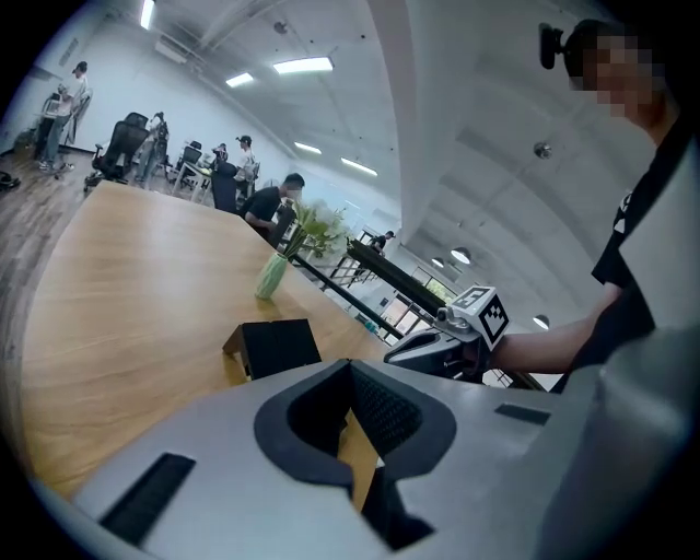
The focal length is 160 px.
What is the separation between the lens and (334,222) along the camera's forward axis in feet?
1.166

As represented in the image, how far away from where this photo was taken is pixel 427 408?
4.9cm

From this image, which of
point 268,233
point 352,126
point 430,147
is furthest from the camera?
point 352,126

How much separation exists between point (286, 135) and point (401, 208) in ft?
15.744

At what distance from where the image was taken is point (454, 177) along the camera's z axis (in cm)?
284.0

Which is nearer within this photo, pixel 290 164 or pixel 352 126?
pixel 352 126

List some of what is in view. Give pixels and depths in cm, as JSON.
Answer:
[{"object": "phone", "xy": [280, 343], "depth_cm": 21.2}]

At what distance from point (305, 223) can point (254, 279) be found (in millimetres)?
254

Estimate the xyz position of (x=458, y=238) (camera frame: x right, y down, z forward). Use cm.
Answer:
(337.2, -126.1, 442.2)

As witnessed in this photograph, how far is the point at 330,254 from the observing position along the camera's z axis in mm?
370

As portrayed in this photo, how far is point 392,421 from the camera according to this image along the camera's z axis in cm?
6.2

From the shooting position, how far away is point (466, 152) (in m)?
2.181

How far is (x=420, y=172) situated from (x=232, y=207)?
2.645m

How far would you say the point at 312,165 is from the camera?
204.19 inches

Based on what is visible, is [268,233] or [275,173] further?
[275,173]

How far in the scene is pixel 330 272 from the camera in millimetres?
2182

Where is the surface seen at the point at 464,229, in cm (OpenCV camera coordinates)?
(322.2, -142.2, 393.7)

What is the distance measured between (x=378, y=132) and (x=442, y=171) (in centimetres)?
163.7
